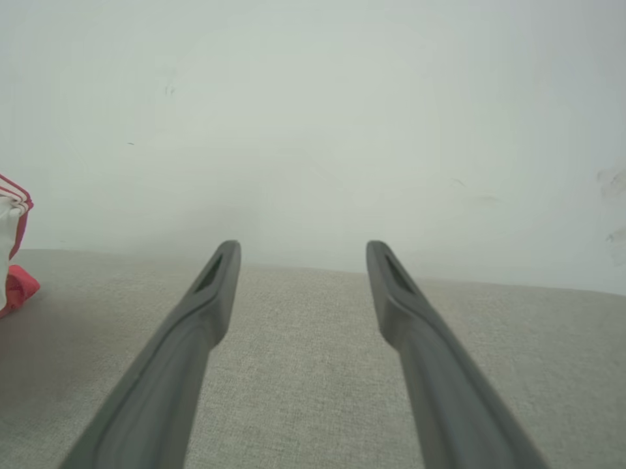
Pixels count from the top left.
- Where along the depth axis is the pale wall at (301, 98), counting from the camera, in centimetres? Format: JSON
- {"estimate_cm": 52.2}
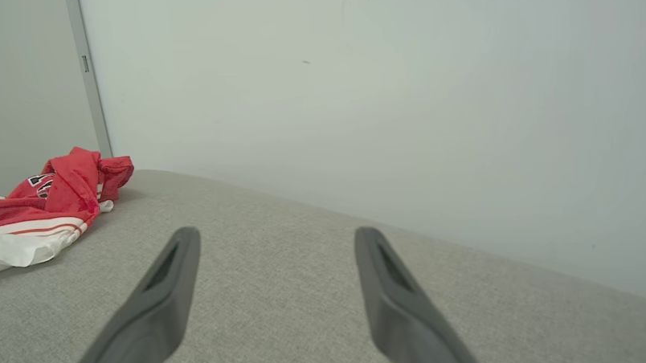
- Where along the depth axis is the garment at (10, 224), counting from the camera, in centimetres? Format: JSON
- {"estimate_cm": 37.8}
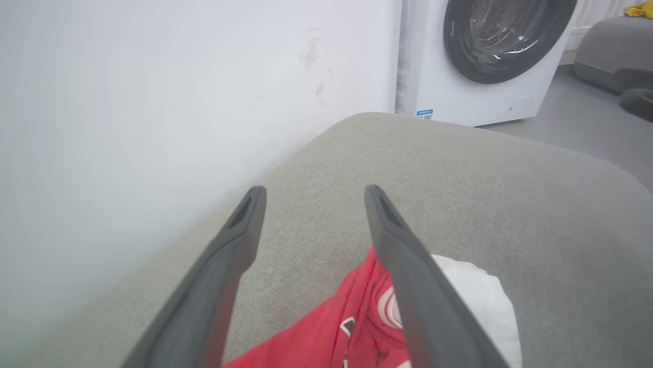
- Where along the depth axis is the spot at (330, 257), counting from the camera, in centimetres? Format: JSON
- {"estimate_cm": 26.6}
